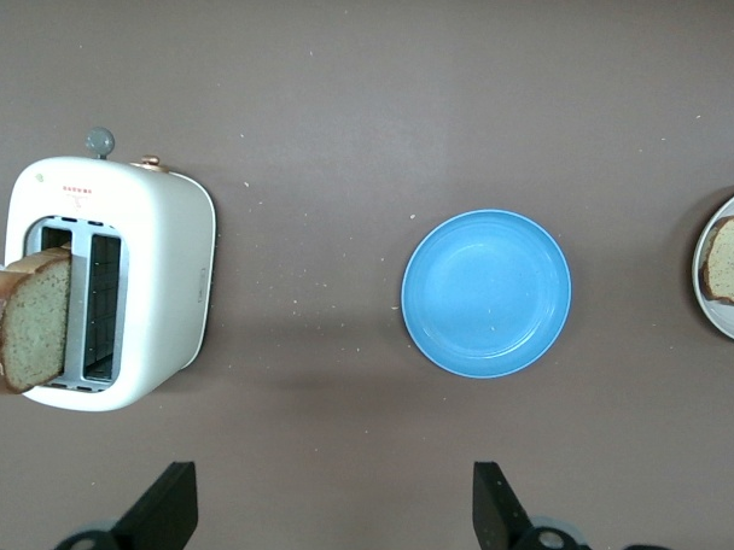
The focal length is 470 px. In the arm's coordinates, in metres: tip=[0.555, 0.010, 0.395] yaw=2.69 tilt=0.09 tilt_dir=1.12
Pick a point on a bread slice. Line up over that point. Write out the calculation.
Bread slice: at (22, 300)
Where the gripper would land: (357, 287)
Error right in the image ≈ -0.243 m
Error up in the image ≈ 0.032 m (as if seen from straight overhead; perspective puts the point's pixel below the landing spot)
Image right, in the arm's axes = (cos(yaw), sin(yaw)) = (cos(2.69), sin(2.69)) = (-0.900, 0.436)
Image up, in the arm's axes = (-sin(yaw), cos(yaw)) = (-0.436, -0.900)
Move = error right × image right + error up × image up = -0.243 × (-0.900, 0.436) + 0.032 × (-0.436, -0.900) = (0.205, -0.135) m
Goal = tip + move = (0.555, 0.010) + (0.205, -0.135) = (0.760, -0.125) m
Length of the move = √(0.205² + (-0.135)²) = 0.245 m
Already lined up (within 0.02 m)? 0.245 ≥ 0.02, so no
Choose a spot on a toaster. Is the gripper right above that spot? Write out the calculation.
Toaster: at (135, 222)
Where the gripper would land: (357, 287)
Error right in the image ≈ -0.181 m
Error up in the image ≈ 0.086 m
Image right, in the arm's axes = (cos(yaw), sin(yaw)) = (cos(2.69), sin(2.69)) = (-0.900, 0.436)
Image up, in the arm's axes = (-sin(yaw), cos(yaw)) = (-0.436, -0.900)
Move = error right × image right + error up × image up = -0.181 × (-0.900, 0.436) + 0.086 × (-0.436, -0.900) = (0.125, -0.156) m
Goal = tip + move = (0.555, 0.010) + (0.125, -0.156) = (0.680, -0.146) m
Length of the move = √(0.125² + (-0.156)²) = 0.200 m
Lined up (within 0.02 m)? 0.200 ≥ 0.02, so no
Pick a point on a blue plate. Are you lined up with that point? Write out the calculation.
Blue plate: at (487, 284)
Where the gripper would land: (357, 287)
Error right in the image ≈ 0.154 m
Error up in the image ≈ 0.001 m
Image right, in the arm's axes = (cos(yaw), sin(yaw)) = (cos(2.69), sin(2.69)) = (-0.900, 0.436)
Image up, in the arm's axes = (-sin(yaw), cos(yaw)) = (-0.436, -0.900)
Move = error right × image right + error up × image up = 0.154 × (-0.900, 0.436) + 0.001 × (-0.436, -0.900) = (-0.139, 0.066) m
Goal = tip + move = (0.555, 0.010) + (-0.139, 0.066) = (0.416, 0.076) m
Length of the move = √((-0.139)² + 0.066²) = 0.154 m
Lined up (within 0.02 m)? 0.154 ≥ 0.02, so no
